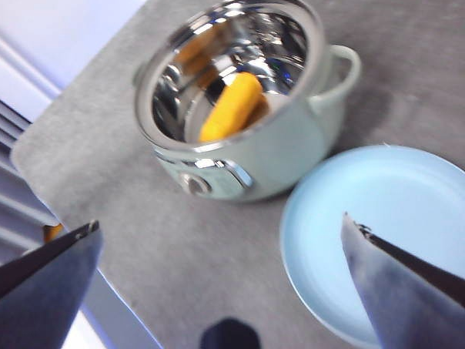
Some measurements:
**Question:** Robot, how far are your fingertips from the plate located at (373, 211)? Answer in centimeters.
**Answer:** 28.6 cm.

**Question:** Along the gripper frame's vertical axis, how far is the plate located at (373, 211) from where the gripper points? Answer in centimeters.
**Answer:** 11.0 cm down.

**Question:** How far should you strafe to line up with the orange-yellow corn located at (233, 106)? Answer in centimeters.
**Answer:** 1.2 cm right.

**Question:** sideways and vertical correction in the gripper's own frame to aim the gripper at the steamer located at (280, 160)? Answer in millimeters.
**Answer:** 60 mm right; 58 mm down.

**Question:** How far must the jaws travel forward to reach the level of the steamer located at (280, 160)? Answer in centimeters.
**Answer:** 22.7 cm.

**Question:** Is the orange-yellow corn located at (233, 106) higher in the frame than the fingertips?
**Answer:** Yes.

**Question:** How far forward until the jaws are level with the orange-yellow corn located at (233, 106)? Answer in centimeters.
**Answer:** 31.0 cm.

